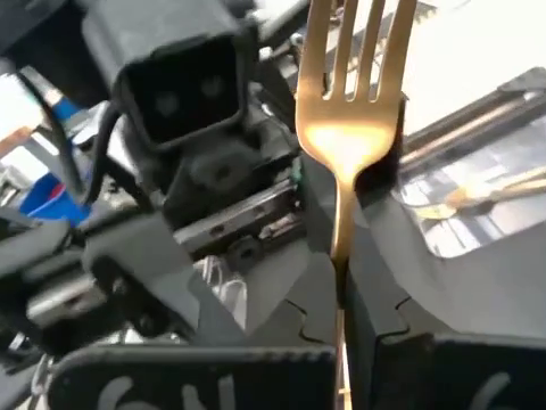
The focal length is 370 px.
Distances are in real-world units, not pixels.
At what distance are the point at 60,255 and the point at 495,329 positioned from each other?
1.186 ft

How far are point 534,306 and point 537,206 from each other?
0.401ft

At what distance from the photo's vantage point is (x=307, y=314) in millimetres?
68

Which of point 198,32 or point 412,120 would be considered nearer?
point 198,32

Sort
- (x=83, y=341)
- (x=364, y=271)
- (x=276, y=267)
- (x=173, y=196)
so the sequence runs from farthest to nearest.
(x=276, y=267) → (x=173, y=196) → (x=83, y=341) → (x=364, y=271)

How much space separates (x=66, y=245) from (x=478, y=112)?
1.819ft

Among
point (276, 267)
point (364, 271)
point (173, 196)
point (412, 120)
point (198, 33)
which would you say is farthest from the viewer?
point (412, 120)

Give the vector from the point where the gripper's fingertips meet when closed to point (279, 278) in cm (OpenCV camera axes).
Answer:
(-0.7, 8.6, 41.8)

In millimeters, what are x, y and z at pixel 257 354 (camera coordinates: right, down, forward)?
(-1, 14, 35)

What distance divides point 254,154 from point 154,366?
14.6 cm

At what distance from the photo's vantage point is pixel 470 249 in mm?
399

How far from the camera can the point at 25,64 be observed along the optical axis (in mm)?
172

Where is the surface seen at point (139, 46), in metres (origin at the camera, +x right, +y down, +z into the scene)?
(-0.048, -0.057, 0.134)

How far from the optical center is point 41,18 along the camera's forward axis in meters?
0.160

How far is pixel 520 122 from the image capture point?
0.474 meters

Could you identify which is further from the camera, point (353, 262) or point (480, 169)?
point (480, 169)

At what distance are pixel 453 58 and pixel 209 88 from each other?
2.226 ft

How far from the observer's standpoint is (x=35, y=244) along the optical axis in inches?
5.75

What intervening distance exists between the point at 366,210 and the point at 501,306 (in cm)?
22.3

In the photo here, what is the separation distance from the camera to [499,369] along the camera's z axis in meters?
0.033

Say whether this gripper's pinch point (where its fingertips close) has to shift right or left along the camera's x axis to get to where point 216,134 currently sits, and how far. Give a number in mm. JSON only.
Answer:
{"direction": "left", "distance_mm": 42}

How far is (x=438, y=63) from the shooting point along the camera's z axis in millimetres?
685

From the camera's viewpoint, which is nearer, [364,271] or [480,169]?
[364,271]

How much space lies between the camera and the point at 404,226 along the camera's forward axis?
0.472 meters

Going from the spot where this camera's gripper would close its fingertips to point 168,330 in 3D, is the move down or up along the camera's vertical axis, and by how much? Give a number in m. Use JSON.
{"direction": "down", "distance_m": 0.031}

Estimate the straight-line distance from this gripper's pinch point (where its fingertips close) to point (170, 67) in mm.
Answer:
93

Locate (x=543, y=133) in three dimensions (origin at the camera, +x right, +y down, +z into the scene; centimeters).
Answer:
(34.8, -9.2, 44.9)
